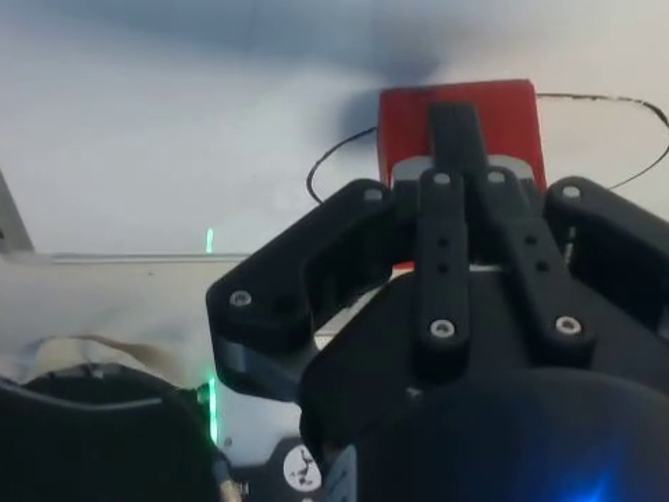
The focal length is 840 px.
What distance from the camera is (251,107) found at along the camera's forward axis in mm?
288

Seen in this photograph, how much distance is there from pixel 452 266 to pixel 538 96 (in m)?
0.157

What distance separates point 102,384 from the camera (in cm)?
94.0

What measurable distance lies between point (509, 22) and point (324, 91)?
2.56 inches

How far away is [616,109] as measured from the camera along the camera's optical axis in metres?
0.305

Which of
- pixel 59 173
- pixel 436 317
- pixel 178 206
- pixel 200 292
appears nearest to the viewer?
pixel 436 317

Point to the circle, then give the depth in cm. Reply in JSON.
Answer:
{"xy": [627, 113], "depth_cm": 31.0}

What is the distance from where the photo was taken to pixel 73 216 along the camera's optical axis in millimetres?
389

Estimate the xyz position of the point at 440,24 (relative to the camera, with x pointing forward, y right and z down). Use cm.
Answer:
(24.1, 3.0, -6.5)

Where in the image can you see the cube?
(516,118)

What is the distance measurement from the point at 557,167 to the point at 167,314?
393 mm

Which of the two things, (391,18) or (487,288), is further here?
(391,18)

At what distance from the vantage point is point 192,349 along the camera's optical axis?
735 mm

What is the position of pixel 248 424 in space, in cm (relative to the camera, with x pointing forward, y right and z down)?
(72.3, -7.3, 14.8)

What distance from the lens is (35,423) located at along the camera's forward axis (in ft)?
3.087

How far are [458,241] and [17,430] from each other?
0.896 m

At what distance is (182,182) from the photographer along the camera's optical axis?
0.354m

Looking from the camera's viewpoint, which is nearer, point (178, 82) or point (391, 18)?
point (391, 18)

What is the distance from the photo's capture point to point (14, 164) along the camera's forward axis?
0.326 metres
